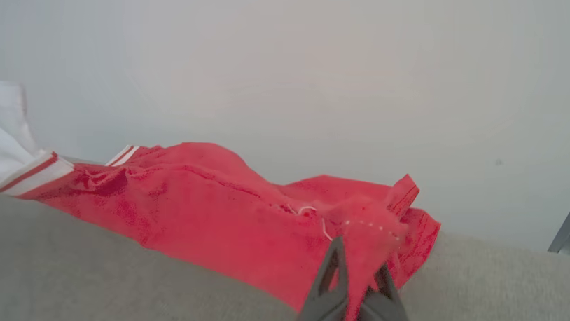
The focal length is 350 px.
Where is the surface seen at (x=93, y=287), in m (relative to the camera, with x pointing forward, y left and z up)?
(0.282, 0.144, -0.097)

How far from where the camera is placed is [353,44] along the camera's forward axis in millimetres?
349

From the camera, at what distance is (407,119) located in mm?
383

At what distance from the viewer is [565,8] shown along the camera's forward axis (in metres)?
0.25

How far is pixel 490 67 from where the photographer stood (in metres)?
0.31

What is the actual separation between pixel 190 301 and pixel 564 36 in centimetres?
36.9

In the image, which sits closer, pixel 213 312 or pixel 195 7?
pixel 213 312

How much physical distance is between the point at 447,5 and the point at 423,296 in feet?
0.80

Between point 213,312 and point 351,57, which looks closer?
point 213,312

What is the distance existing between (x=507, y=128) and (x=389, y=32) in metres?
0.16

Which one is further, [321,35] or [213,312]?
[321,35]

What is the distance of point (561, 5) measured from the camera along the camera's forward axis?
0.25 m

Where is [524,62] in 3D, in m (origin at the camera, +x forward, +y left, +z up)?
(0.289, -0.218, 0.092)

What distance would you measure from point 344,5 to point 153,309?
11.78 inches

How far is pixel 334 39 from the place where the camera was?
1.167 ft

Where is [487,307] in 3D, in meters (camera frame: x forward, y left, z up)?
(0.211, -0.138, -0.101)

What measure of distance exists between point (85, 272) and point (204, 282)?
0.10 meters

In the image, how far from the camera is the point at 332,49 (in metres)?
0.36

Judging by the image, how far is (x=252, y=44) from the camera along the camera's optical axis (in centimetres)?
40.1

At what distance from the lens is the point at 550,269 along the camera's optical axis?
0.23 meters

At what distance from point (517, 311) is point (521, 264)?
0.144 ft
